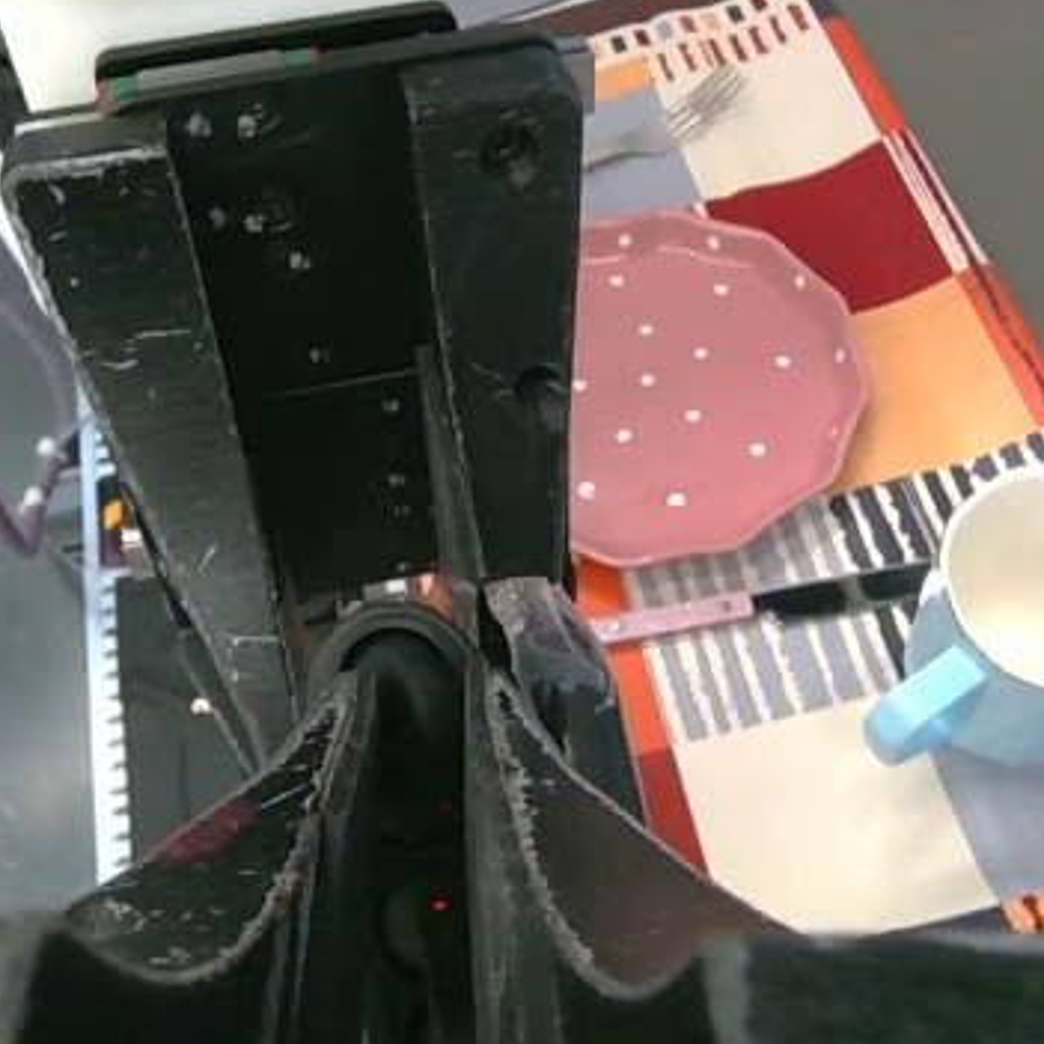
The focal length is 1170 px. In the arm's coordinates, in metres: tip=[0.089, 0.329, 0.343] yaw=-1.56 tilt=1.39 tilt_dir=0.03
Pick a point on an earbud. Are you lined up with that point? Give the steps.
Earbud: at (411, 709)
Where the gripper would land, going straight down: (422, 697)
Gap right in the image ≈ -0.001 m
Gap up in the image ≈ -0.004 m
Image right, in the arm's axes = (cos(yaw), sin(yaw)) = (cos(-1.56), sin(-1.56)) = (0.011, -1.000)
Image up, in the arm's axes = (-sin(yaw), cos(yaw)) = (1.000, 0.011)
Move = gap right × image right + gap up × image up = -0.001 × (0.011, -1.000) + (-0.004) × (1.000, 0.011) = (-0.004, 0.001) m
New position = tip + move = (0.089, 0.329) + (-0.004, 0.001) = (0.085, 0.330) m
Length of the move = √((-0.004)² + 0.001²) = 0.004 m
Lined up (within 0.02 m)? 0.004 < 0.02, so yes
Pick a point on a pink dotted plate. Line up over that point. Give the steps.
Pink dotted plate: at (706, 382)
Where the gripper would land, going straight down: (422, 697)
Gap right in the image ≈ 0.086 m
Gap up in the image ≈ 0.277 m
Image right, in the arm's axes = (cos(yaw), sin(yaw)) = (cos(-1.56), sin(-1.56)) = (0.011, -1.000)
Image up, in the arm's axes = (-sin(yaw), cos(yaw)) = (1.000, 0.011)
Move = gap right × image right + gap up × image up = 0.086 × (0.011, -1.000) + 0.277 × (1.000, 0.011) = (0.278, -0.083) m
New position = tip + move = (0.089, 0.329) + (0.278, -0.083) = (0.367, 0.246) m
Length of the move = √(0.278² + (-0.083)²) = 0.290 m
Lined up before the move (within 0.02 m)? 0.290 ≥ 0.02, so no
